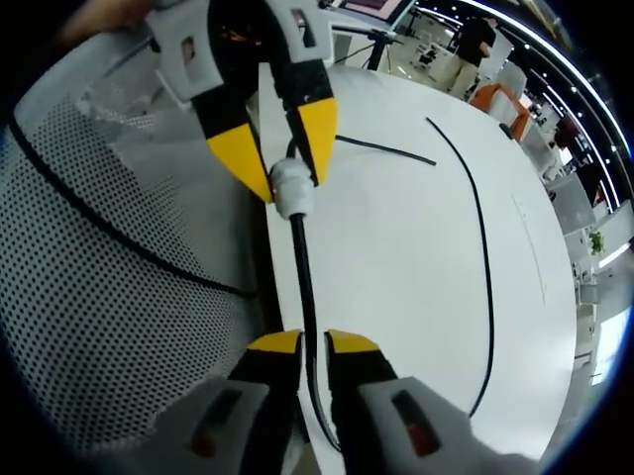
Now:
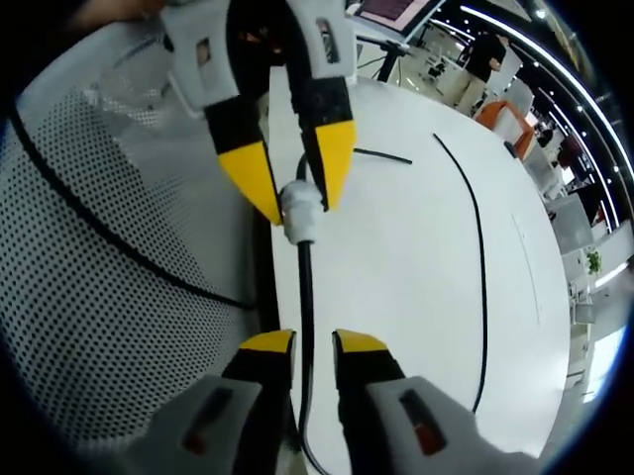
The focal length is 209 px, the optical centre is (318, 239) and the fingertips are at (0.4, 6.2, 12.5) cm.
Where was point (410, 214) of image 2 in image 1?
[407, 199]
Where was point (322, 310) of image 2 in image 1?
[322, 297]
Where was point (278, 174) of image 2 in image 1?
[268, 158]
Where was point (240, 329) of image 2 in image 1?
[243, 317]
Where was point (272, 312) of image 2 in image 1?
[273, 302]
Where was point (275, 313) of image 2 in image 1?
[276, 302]
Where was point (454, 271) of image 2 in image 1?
[455, 254]
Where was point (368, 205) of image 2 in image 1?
[363, 193]
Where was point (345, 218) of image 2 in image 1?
[339, 205]
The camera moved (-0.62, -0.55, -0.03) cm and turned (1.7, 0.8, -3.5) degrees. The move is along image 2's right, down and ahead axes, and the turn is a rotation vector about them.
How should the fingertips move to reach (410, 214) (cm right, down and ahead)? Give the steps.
Same point in image 1: (407, 199)
Lens distortion: small
Corrected for the turn = (407, 199) rotated by (-1.7, -0.8, 3.5) degrees = (405, 211)
Parallax in x = 405 - 410 = -5 px, too small to triangulate
Depth ~ 26.4 cm
Right of the camera ~ 12.6 cm
Down from the camera ~ -3.5 cm
From the fingertips = (right, down, depth) - fingertips = (12.6, -3.5, 26.4) - (0.4, 6.2, 12.5) = (12.2, -9.7, 13.9) cm
Is that point where the fingertips would close? no
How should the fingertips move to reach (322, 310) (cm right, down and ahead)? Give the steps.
Same point in image 1: (322, 297)
Lens distortion: small
Corrected for the turn = (322, 297) rotated by (-1.7, -0.8, 3.5) degrees = (315, 304)
Parallax in x = 315 - 322 = -7 px, too small to triangulate
Depth ~ 19.3 cm
Right of the camera ~ 0.4 cm
Down from the camera ~ 6.8 cm
From the fingertips = (right, down, depth) - fingertips = (0.4, 6.8, 19.3) - (0.4, 6.2, 12.5) = (0.0, 0.6, 6.8) cm
Is that point where the fingertips would close? no
